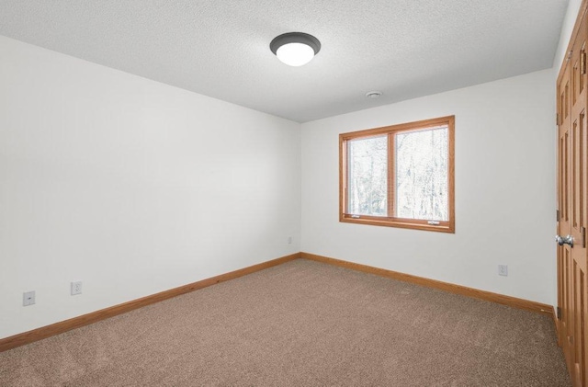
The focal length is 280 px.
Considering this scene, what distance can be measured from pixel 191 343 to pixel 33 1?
103 inches

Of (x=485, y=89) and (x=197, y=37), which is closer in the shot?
(x=197, y=37)

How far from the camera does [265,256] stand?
4457 millimetres

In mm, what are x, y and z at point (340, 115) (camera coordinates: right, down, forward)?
(744, -1252, 4543)

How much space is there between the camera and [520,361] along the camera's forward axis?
6.56ft

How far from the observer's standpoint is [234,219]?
13.1 ft

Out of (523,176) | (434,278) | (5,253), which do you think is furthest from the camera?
(434,278)

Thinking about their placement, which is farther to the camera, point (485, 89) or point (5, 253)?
point (485, 89)

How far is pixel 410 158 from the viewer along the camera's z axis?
3855 mm

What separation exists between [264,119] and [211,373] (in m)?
3.49

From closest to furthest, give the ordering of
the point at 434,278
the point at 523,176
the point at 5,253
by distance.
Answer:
the point at 5,253 → the point at 523,176 → the point at 434,278

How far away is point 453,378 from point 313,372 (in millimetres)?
902

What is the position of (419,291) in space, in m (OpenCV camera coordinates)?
(1.50, 1.18, 3.40)

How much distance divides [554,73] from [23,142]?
4.72 m

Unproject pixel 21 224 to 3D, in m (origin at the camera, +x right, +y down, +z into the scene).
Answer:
(-2.21, 0.25, 2.29)

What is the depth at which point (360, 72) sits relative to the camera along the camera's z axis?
2.87m

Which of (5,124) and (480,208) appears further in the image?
(480,208)

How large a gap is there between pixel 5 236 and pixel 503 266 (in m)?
4.61

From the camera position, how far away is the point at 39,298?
2.38 metres

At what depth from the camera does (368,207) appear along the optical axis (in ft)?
14.1

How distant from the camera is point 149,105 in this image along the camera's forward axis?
10.2 ft

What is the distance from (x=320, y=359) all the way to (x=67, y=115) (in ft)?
9.70

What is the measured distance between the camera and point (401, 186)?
395cm
